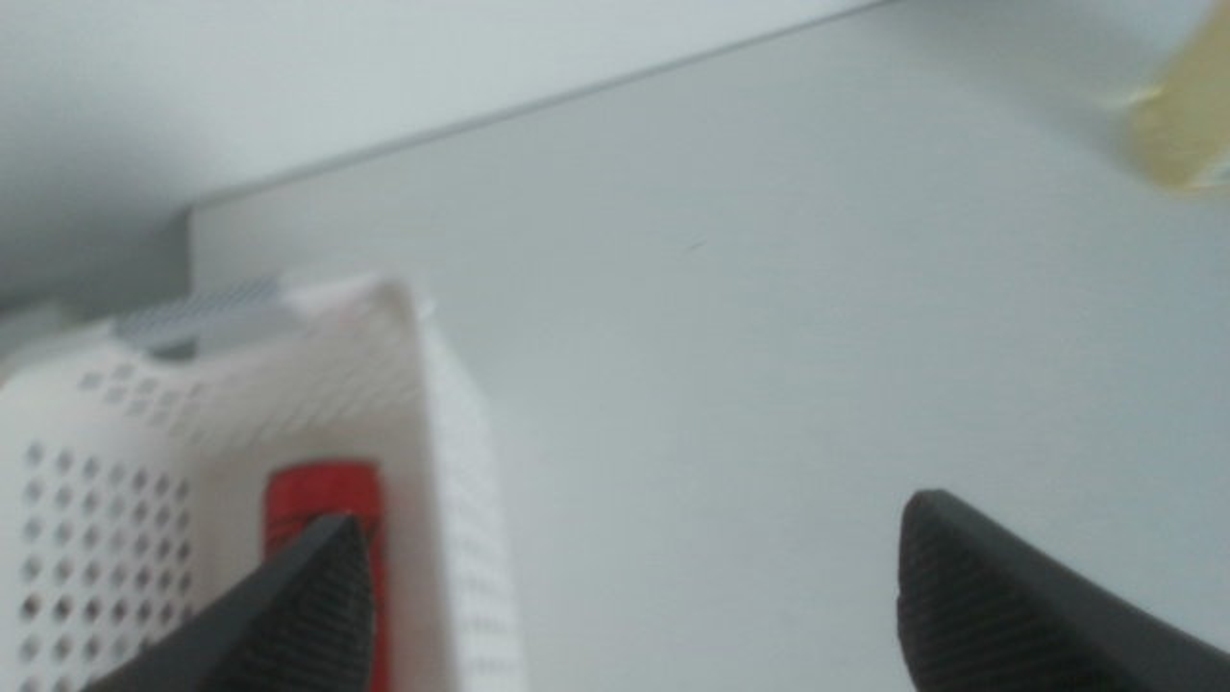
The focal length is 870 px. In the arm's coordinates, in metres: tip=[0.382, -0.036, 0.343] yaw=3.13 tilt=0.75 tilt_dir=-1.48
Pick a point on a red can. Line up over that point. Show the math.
Red can: at (327, 487)
Where the gripper would land: (701, 656)
Offset right in the image ≈ -0.176 m
Offset up in the image ≈ 0.082 m
Image right, in the arm's axes = (cos(yaw), sin(yaw)) = (cos(3.13), sin(3.13)) = (-1.000, 0.012)
Image up, in the arm's axes = (-sin(yaw), cos(yaw)) = (-0.012, -1.000)
Move = offset right × image right + offset up × image up = -0.176 × (-1.000, 0.012) + 0.082 × (-0.012, -1.000) = (0.175, -0.084) m
Target = tip + move = (0.382, -0.036) + (0.175, -0.084) = (0.557, -0.120) m
Length of the move = √(0.175² + (-0.084)²) = 0.194 m
Already lined up (within 0.02 m)? 0.194 ≥ 0.02, so no
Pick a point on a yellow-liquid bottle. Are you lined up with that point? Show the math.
Yellow-liquid bottle: at (1180, 116)
Where the gripper would land: (701, 656)
Offset right in the image ≈ 0.256 m
Offset up in the image ≈ 0.247 m
Image right, in the arm's axes = (cos(yaw), sin(yaw)) = (cos(3.13), sin(3.13)) = (-1.000, 0.012)
Image up, in the arm's axes = (-sin(yaw), cos(yaw)) = (-0.012, -1.000)
Move = offset right × image right + offset up × image up = 0.256 × (-1.000, 0.012) + 0.247 × (-0.012, -1.000) = (-0.259, -0.244) m
Target = tip + move = (0.382, -0.036) + (-0.259, -0.244) = (0.123, -0.280) m
Length of the move = √((-0.259)² + (-0.244)²) = 0.356 m
Lined up (within 0.02 m)? 0.356 ≥ 0.02, so no
